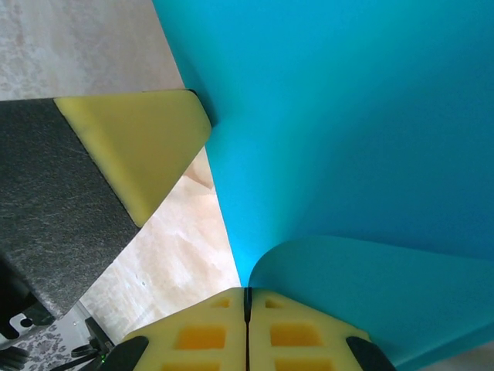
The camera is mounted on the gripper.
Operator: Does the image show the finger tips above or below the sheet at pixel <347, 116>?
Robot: Below
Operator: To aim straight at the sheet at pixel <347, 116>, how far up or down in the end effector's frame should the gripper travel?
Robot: 2.3 inches up
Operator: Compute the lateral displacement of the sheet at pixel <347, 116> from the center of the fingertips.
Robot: 0.9 inches right
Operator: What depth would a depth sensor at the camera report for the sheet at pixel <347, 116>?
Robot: About 2.6 inches
